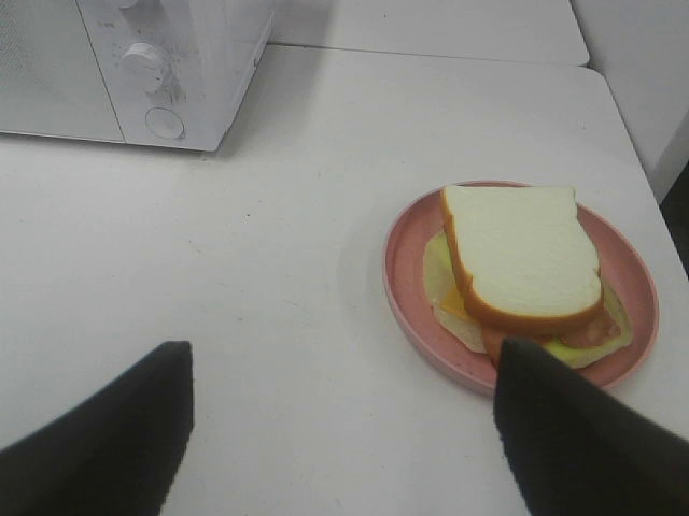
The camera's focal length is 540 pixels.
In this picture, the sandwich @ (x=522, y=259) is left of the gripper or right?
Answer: right
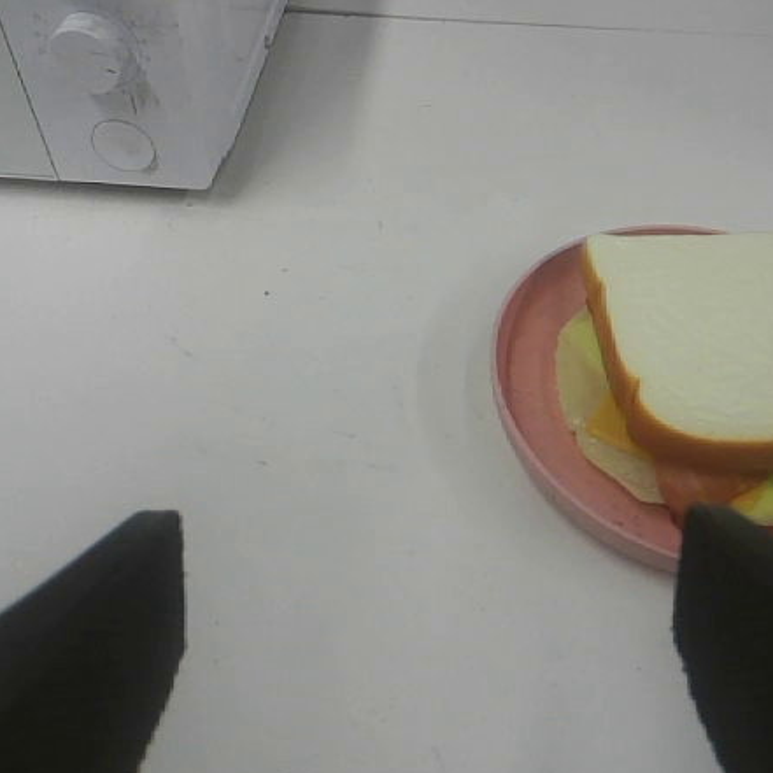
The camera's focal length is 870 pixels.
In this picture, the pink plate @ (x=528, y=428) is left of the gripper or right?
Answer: right
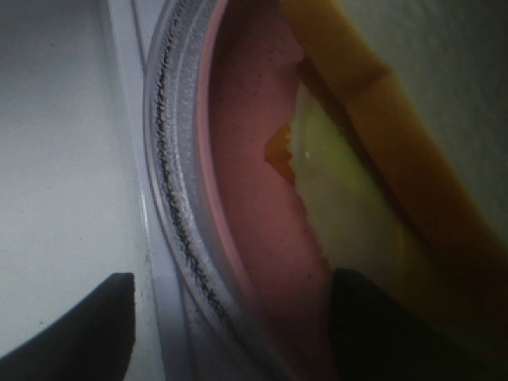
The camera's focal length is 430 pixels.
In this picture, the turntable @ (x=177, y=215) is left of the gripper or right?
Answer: left
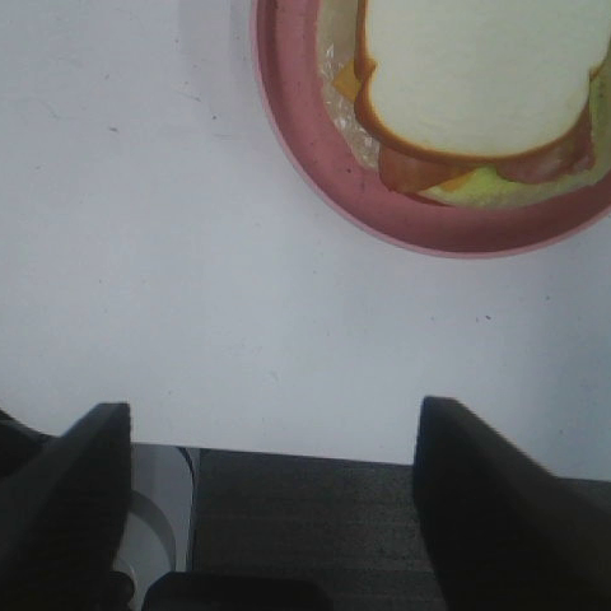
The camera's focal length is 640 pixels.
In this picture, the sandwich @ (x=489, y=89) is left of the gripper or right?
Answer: right
